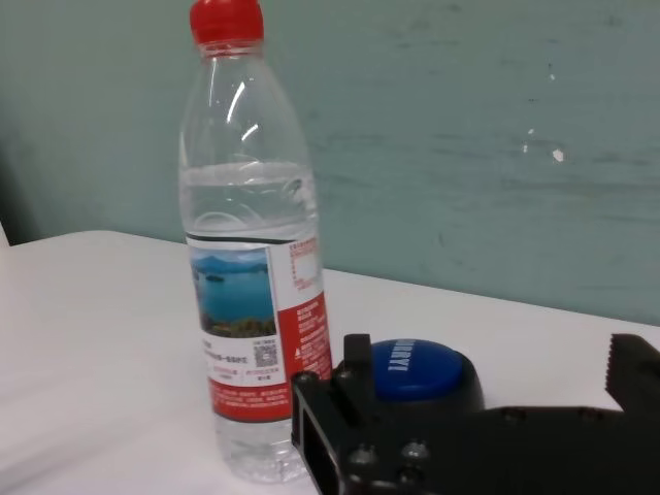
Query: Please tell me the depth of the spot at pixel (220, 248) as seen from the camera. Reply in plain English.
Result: The spot at pixel (220, 248) appears at a camera distance of 0.273 metres.
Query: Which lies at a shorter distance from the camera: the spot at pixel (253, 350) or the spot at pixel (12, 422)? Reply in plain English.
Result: Comparing how far the spot at pixel (253, 350) and the spot at pixel (12, 422) are from the camera, the nearer is the spot at pixel (253, 350).
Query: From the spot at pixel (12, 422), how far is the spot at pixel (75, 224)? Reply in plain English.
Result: The spot at pixel (12, 422) and the spot at pixel (75, 224) are 0.706 metres apart.
